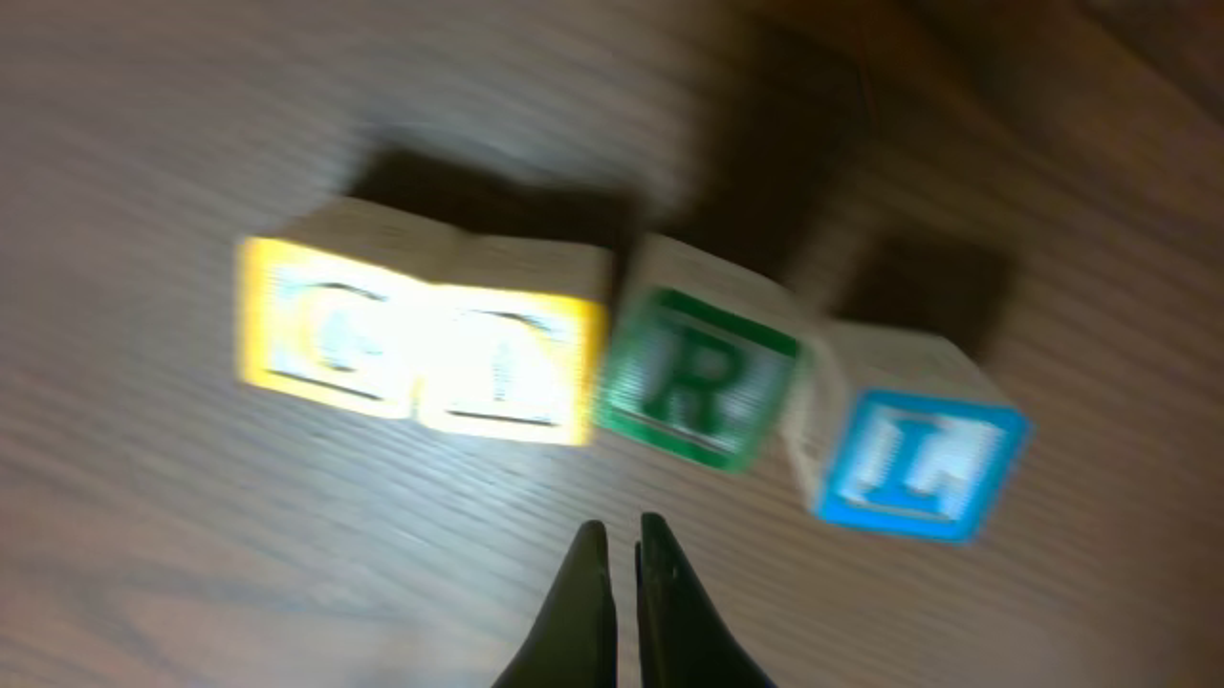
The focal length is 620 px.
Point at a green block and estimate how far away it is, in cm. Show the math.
Location: (699, 371)
Opposite edges: (613, 348), (776, 412)
Size in pixels = sqrt((776 - 613)**2 + (412 - 348)**2) = 175 px
Actual size ~ 3.2 cm
Depth = focal length * actual size / size in pixels = 620 * 3.2 / 175 = 11.3 cm
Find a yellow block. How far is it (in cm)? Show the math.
Location: (507, 388)
Opposite edges: (430, 354), (593, 374)
Size in pixels = sqrt((593 - 430)**2 + (374 - 354)**2) = 164 px
Actual size ~ 2.8 cm
Depth = focal length * actual size / size in pixels = 620 * 2.8 / 164 = 10.6 cm
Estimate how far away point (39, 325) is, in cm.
14.6
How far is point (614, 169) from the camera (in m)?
0.122
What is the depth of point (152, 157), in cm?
12.7
